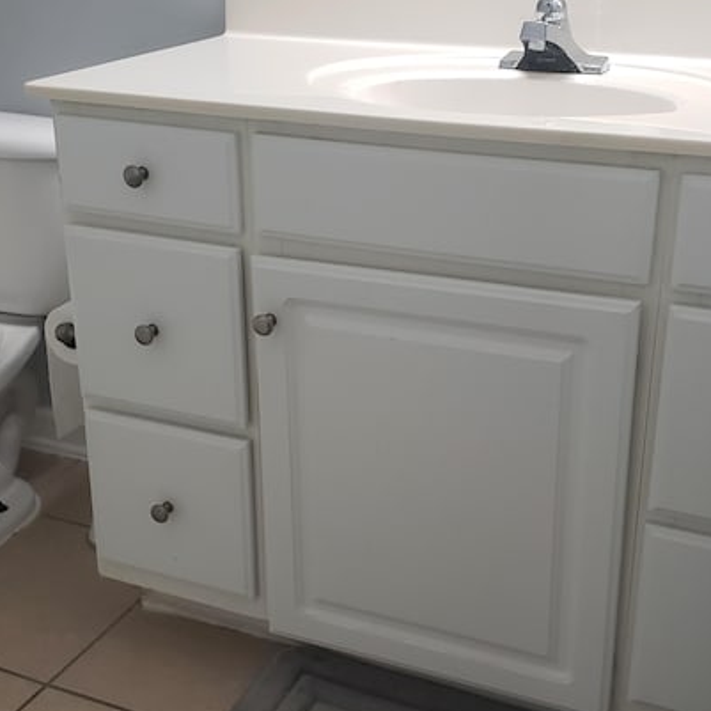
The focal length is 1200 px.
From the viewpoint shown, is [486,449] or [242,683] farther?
[242,683]

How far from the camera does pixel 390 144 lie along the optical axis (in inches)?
51.7

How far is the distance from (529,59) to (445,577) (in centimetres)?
67

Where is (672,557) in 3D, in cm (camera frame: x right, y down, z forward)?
(35, 23, 135)

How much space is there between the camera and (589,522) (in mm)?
1372

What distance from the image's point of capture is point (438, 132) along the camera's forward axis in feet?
4.17

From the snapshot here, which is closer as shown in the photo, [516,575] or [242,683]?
[516,575]

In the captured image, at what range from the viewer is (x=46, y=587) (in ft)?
6.37

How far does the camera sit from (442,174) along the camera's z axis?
4.25 feet

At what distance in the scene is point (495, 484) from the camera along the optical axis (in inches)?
55.3

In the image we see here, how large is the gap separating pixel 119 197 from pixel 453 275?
440 mm

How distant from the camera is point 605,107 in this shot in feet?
4.95

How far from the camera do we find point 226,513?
5.28 ft

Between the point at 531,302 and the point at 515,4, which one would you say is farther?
the point at 515,4

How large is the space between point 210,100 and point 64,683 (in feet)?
2.85

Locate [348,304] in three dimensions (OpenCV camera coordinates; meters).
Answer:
(-0.01, -0.06, 1.40)

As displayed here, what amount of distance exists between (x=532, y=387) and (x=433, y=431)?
140mm

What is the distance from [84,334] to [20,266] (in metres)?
0.42

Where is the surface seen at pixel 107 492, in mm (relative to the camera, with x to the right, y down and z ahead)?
(-350, 192, 1689)

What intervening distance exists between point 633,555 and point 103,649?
83 cm

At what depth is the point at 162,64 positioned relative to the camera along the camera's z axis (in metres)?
1.60
